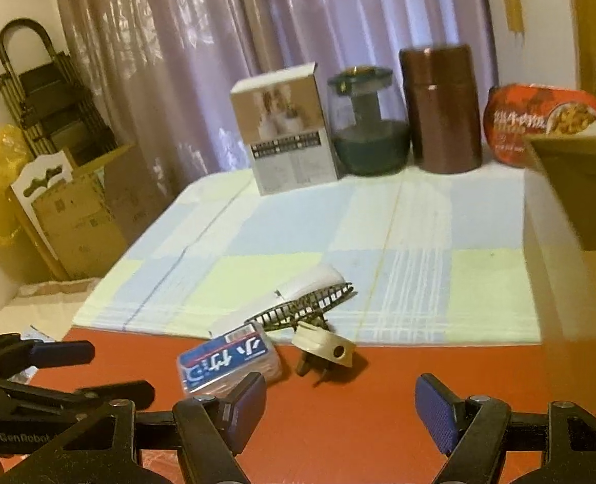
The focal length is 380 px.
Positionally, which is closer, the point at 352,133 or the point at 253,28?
the point at 352,133

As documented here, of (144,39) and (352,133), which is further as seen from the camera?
(144,39)

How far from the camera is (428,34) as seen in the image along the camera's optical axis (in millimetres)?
1183

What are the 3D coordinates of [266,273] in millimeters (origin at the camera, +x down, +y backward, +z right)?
(37, -454, -37)

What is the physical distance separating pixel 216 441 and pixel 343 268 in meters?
0.354

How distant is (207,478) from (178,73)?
1.774 m

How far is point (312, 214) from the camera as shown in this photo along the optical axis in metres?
0.549

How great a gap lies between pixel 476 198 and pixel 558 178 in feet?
0.564

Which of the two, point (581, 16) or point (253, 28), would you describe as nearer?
point (581, 16)

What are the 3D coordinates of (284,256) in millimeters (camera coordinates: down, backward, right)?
(18, -473, -17)

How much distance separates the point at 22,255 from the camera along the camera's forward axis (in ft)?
4.443

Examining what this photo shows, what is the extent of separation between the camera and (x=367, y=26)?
1.252 metres

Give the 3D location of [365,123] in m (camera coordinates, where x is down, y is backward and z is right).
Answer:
(-0.183, -0.563, 0.100)

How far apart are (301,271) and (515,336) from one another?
0.796 ft

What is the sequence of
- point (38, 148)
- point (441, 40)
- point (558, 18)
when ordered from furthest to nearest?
point (38, 148) → point (441, 40) → point (558, 18)

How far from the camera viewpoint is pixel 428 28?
3.848 feet

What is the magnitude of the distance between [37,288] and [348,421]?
5.132 feet

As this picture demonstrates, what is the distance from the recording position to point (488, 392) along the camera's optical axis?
0.242 m

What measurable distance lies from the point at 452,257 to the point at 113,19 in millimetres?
1873

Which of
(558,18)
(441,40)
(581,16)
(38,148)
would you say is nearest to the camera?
(581,16)

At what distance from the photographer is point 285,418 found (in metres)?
0.278

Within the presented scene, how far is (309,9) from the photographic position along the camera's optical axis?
4.213ft

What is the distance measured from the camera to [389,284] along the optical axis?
0.376m
